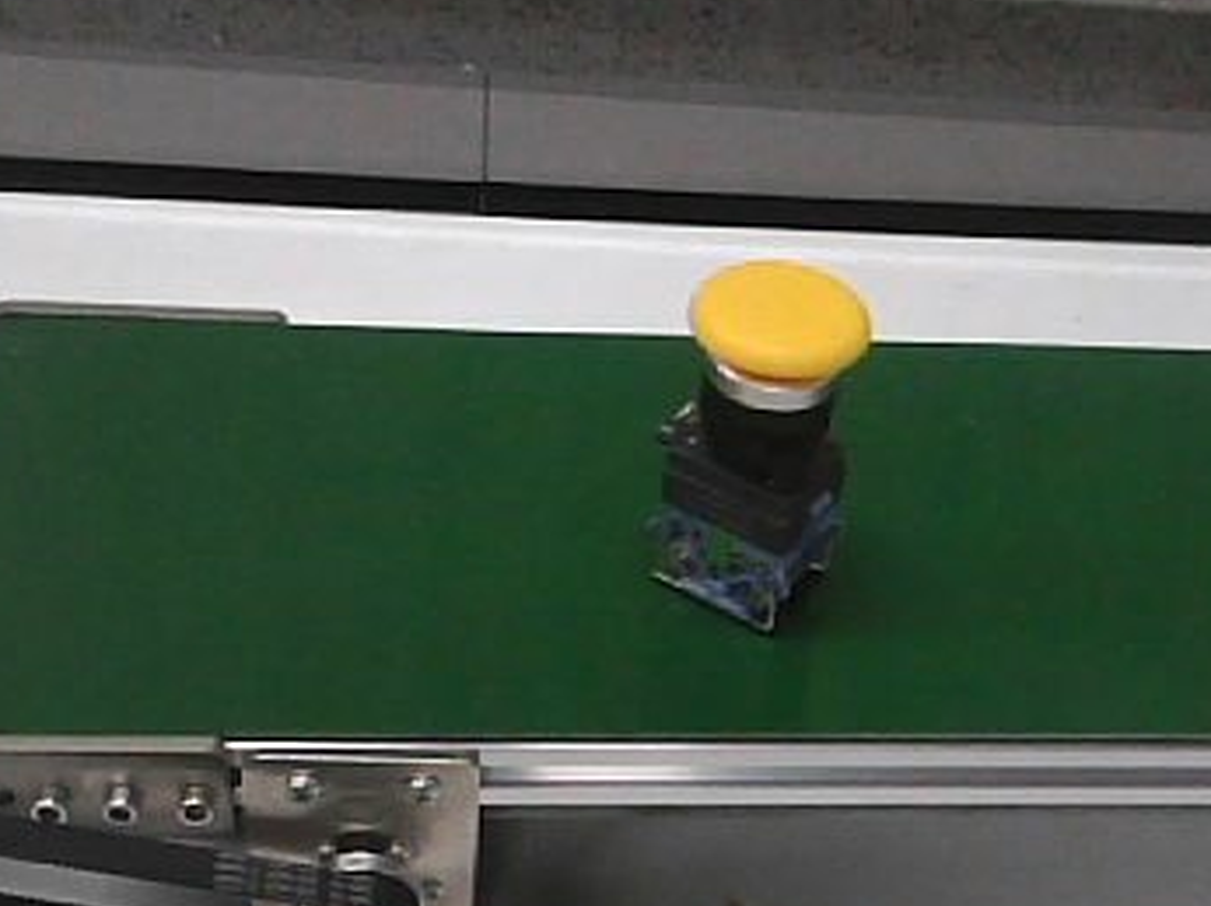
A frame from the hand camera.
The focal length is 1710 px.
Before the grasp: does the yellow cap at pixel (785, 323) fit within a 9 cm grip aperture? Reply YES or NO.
YES.

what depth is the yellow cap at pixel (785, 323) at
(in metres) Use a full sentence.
The range from the camera to the yellow cap at pixel (785, 323) is 0.345 m.

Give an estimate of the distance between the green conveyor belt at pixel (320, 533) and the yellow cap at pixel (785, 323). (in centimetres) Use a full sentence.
Measured in 3D, the distance from the green conveyor belt at pixel (320, 533) to the yellow cap at pixel (785, 323) is 12.6 cm.

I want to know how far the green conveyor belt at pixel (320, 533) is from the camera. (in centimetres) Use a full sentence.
Measured from the camera, the green conveyor belt at pixel (320, 533) is 40.1 cm away.

